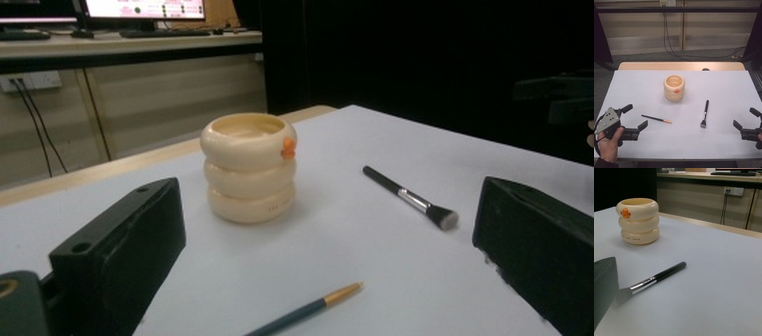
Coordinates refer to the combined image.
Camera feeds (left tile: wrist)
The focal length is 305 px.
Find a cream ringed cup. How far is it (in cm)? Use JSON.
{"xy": [248, 167], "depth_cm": 29.4}
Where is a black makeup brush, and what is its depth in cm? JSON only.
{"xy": [409, 196], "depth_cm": 37.0}
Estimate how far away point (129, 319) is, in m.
0.07
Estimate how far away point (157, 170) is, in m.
0.43
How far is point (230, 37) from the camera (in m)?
1.66
